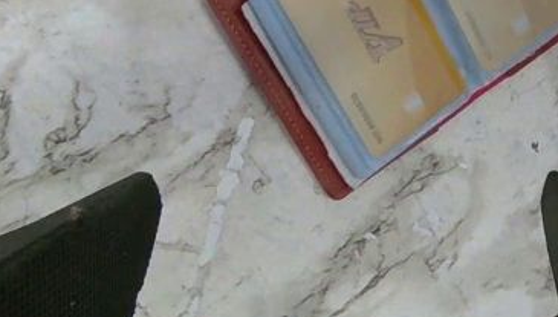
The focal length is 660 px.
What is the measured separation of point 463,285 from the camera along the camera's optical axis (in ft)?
1.05

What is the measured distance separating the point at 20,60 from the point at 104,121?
0.04 metres

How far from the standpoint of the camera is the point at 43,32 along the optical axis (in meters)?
0.25

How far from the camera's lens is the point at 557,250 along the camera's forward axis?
133 millimetres

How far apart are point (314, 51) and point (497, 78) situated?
91 mm

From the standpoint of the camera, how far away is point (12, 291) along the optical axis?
0.10m

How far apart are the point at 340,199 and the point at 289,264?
3.5 cm

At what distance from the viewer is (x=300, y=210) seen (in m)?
0.29

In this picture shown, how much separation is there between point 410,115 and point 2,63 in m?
0.16

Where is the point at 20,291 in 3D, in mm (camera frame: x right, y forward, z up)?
(-35, 99, -18)

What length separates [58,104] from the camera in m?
0.26

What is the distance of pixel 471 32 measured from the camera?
282mm

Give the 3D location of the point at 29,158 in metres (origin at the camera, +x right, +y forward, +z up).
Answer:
(-0.089, 0.257, 0.001)

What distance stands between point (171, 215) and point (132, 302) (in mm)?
135

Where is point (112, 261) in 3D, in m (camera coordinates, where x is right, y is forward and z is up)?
(-0.030, 0.130, -0.019)

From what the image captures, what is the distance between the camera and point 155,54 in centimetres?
26.0

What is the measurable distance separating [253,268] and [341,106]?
0.08 m

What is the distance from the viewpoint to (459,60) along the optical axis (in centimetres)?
28.3
